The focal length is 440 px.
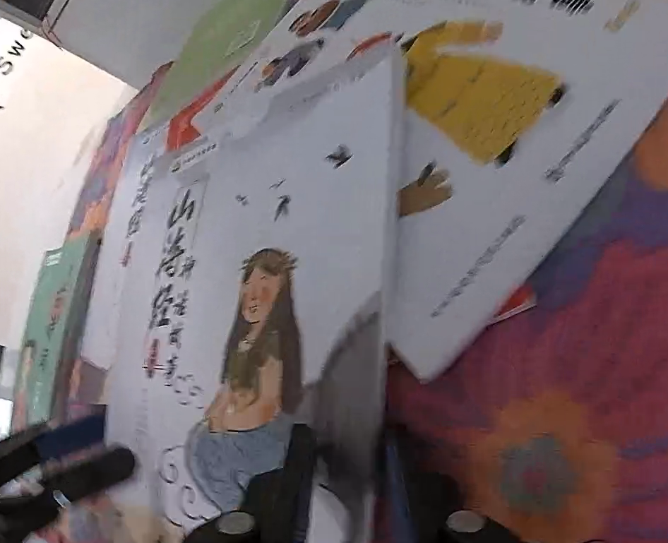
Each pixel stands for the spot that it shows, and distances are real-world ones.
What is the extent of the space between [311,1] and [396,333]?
0.218 meters

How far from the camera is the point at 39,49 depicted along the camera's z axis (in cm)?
134.8

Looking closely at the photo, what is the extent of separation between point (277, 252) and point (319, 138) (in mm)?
48

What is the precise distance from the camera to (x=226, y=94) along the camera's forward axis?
247mm

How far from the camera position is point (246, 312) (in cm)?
15.8

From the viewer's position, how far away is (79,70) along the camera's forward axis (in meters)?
1.488

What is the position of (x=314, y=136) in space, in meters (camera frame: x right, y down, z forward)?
(-0.008, -0.053, 0.166)

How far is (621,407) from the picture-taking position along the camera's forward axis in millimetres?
82

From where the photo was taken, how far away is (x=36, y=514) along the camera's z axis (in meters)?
0.124

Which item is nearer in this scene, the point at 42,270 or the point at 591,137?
the point at 591,137

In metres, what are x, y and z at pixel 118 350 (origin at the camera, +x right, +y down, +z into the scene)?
(-0.123, 0.042, 0.223)

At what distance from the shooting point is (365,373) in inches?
4.72

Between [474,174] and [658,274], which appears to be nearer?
[658,274]

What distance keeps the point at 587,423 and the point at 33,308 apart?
503 millimetres

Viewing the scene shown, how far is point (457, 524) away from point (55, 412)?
1.087ft

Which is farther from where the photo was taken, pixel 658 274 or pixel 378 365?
pixel 378 365

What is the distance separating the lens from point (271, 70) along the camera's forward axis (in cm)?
22.4

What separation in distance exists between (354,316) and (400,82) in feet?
0.305

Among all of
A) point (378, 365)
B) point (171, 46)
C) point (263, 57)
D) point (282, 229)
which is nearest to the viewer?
point (378, 365)

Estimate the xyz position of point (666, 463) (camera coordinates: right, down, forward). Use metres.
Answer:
(0.076, 0.041, 0.070)

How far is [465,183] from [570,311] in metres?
0.050

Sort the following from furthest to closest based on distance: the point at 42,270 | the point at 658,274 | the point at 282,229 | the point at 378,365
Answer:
the point at 42,270, the point at 282,229, the point at 378,365, the point at 658,274

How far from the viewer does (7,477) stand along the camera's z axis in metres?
0.170
